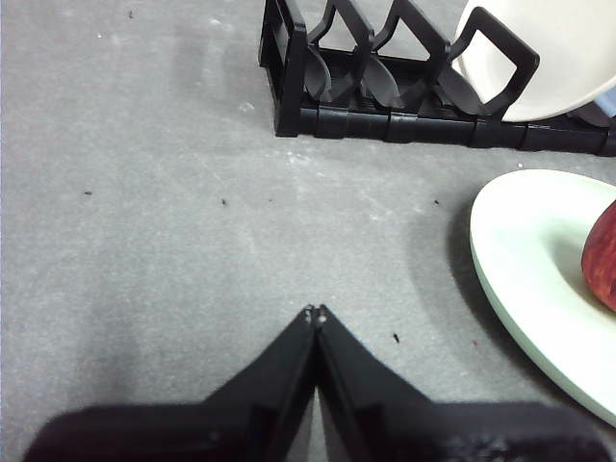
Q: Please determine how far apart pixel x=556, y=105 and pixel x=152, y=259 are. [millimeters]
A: As the crow flies, pixel x=556, y=105 to pixel x=152, y=259 is 311 mm.
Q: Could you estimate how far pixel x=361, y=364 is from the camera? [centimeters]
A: Relative to the camera, pixel x=361, y=364 sits at a depth of 9.3 cm.
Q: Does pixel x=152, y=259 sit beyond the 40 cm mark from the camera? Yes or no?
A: No
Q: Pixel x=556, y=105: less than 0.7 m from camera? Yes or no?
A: Yes
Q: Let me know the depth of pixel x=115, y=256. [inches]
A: Pixel x=115, y=256 is at a depth of 8.4 in.
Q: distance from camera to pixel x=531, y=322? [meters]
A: The range from the camera to pixel x=531, y=322 is 0.235 m.
